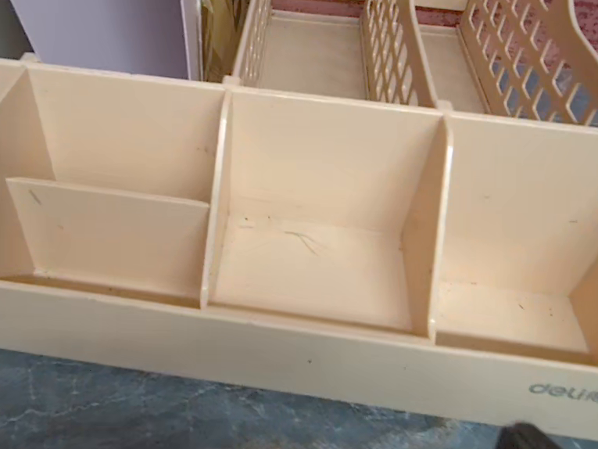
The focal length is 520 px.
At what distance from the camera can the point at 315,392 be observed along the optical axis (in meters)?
0.22

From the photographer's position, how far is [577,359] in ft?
0.79

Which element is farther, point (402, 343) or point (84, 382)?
point (84, 382)

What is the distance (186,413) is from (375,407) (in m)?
0.07

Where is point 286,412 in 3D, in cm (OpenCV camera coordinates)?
(-0.7, 6.7, 21.7)

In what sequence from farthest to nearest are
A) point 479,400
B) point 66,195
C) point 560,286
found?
point 560,286
point 479,400
point 66,195

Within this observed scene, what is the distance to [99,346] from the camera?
203 millimetres

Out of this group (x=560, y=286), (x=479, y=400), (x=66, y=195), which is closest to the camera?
(x=66, y=195)

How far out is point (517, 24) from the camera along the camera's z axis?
0.32 m

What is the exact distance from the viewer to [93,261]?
0.21m

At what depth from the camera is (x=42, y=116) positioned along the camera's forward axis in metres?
0.20

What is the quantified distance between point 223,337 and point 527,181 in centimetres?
12.8

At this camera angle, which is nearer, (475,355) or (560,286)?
(475,355)

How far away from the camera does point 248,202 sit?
0.750 feet

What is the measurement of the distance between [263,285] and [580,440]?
135mm

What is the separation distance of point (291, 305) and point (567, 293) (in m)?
0.14

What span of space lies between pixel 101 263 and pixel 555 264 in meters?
0.20

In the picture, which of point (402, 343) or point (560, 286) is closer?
point (402, 343)

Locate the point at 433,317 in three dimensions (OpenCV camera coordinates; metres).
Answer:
(0.045, 0.029, 0.193)

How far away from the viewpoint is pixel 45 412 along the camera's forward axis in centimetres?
20.2

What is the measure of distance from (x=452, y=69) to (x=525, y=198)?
0.20 m

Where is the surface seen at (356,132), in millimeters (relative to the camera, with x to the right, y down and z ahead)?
(21, -33, 200)

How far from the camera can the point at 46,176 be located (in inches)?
8.48
